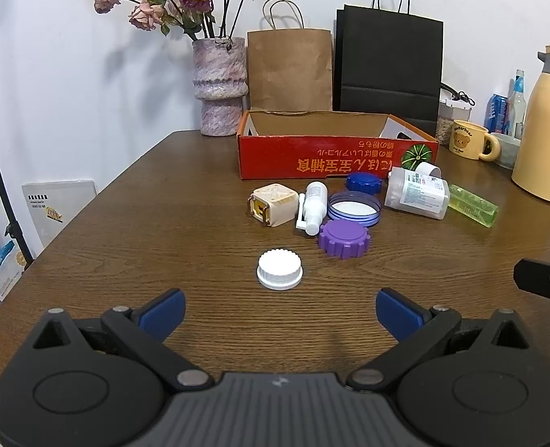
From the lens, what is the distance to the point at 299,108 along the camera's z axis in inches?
27.34

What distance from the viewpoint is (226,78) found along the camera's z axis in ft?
2.04

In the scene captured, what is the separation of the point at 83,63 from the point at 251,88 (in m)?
0.56

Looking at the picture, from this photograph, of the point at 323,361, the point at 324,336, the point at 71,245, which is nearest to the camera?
the point at 323,361

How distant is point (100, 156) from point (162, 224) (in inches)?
27.92

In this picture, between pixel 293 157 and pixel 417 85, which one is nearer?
pixel 293 157

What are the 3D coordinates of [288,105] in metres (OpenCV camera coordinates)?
(0.033, -0.291, 0.697)

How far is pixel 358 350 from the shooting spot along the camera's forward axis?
0.655 feet

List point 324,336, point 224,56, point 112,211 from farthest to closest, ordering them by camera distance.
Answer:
point 224,56, point 112,211, point 324,336

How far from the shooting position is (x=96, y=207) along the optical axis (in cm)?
39.6

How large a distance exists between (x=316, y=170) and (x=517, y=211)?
36.0 cm

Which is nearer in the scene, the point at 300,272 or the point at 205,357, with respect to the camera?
the point at 205,357

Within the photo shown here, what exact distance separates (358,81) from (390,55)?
0.11 m

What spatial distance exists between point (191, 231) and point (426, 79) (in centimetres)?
63.9

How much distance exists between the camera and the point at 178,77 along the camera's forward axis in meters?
0.73

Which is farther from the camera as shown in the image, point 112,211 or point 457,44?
point 457,44

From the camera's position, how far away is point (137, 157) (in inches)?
33.94

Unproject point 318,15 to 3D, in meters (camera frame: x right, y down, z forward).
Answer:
(0.110, -0.540, 0.634)

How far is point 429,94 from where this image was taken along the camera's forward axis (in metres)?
0.62

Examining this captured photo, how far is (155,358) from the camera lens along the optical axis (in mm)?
65

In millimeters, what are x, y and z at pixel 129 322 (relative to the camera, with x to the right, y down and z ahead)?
(-45, 31, 82)

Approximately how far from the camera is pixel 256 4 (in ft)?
2.05

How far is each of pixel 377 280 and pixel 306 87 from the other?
1.833ft
